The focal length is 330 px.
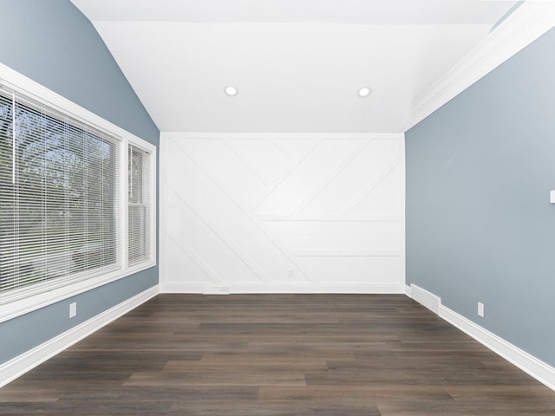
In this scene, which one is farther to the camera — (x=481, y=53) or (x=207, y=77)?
(x=207, y=77)

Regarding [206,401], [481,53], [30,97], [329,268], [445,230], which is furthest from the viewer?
[329,268]

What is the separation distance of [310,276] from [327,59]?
293 cm

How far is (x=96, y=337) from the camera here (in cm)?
303

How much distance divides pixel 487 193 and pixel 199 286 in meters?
3.79

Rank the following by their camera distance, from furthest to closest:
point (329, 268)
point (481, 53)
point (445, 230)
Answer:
point (329, 268) → point (445, 230) → point (481, 53)

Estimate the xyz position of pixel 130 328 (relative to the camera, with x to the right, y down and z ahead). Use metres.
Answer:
(-1.47, 1.21, 3.29)

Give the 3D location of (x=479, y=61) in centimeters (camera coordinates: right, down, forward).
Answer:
(184, -134, 301)

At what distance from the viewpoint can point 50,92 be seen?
2623mm

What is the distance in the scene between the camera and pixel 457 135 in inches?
134

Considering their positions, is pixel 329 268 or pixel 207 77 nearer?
pixel 207 77

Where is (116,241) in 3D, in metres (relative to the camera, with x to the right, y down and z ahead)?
(-1.85, 0.38, 3.77)

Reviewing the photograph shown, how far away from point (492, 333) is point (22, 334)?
12.1ft

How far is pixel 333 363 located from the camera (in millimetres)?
2523

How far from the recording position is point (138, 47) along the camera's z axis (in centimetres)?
347

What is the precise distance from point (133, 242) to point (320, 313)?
2507mm

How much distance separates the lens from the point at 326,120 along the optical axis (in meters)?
4.57

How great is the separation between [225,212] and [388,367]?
3107 millimetres

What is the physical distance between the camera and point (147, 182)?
15.1 feet

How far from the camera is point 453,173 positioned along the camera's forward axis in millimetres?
3463

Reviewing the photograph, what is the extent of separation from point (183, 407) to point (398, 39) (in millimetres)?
3655

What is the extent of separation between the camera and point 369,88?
402cm

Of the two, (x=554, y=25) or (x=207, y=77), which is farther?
(x=207, y=77)
